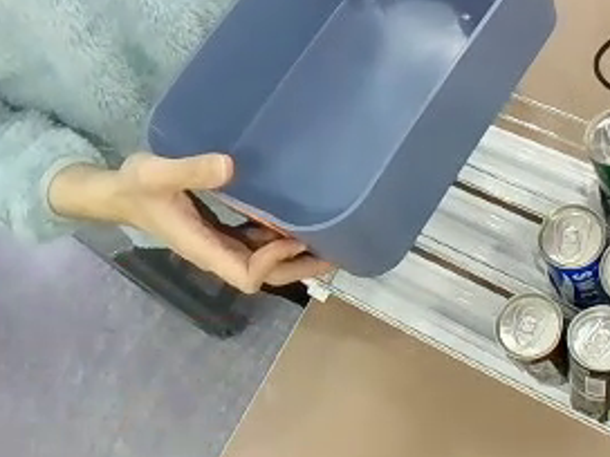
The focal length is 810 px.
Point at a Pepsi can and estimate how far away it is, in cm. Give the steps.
Pixel: (570, 236)
Opposite edges: (543, 257), (599, 257)
Apparent span = 599 − 543 = 56 px
True span ≈ 4.1 cm
Depth = focal length × true span ÷ apparent span = 810 × 4.1 ÷ 56 = 59.3 cm
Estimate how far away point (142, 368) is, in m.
1.884
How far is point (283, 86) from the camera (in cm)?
64.3
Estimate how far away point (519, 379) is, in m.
0.702
